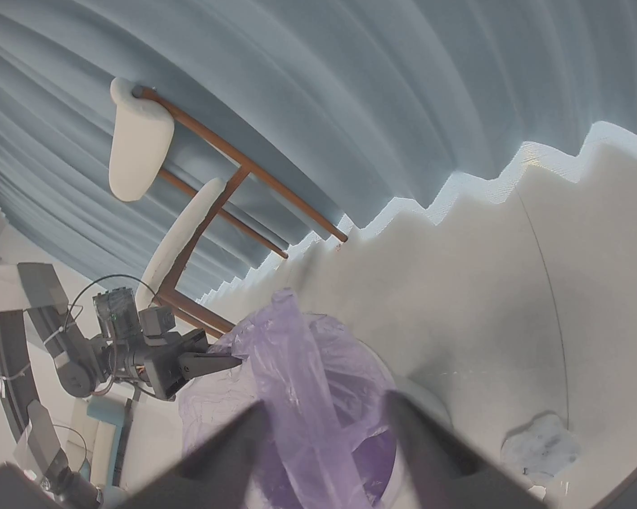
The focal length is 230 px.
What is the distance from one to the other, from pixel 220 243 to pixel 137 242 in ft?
1.986

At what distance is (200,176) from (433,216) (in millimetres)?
728

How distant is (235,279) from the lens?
4.453ft

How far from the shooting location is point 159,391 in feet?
0.636

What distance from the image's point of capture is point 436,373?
1.136 feet

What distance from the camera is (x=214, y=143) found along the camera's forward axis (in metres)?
0.522

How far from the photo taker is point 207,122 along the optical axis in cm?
52.1

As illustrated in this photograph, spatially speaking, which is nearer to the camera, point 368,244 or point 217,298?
point 368,244

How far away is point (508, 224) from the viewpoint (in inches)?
15.22

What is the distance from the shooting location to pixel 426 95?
1.293 ft

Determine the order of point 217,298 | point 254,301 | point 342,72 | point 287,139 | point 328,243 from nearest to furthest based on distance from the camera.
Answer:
point 342,72
point 287,139
point 328,243
point 254,301
point 217,298

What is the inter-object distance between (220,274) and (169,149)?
76.2 cm

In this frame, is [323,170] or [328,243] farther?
[328,243]

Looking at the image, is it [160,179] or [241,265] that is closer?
[160,179]

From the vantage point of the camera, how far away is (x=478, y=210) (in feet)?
1.499

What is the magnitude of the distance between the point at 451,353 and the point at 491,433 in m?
0.151

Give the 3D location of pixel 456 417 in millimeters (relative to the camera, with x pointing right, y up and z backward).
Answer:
(219, -256, -278)

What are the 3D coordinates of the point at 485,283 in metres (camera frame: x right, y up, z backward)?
(0.309, -0.046, -0.368)

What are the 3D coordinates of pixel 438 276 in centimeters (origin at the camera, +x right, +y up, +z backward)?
(25.1, -4.3, -45.3)

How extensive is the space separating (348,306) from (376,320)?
0.357 ft

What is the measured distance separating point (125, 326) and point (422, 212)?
2.157 ft

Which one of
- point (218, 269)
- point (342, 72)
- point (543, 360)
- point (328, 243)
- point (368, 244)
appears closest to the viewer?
point (543, 360)

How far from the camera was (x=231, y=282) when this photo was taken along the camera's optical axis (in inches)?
54.76
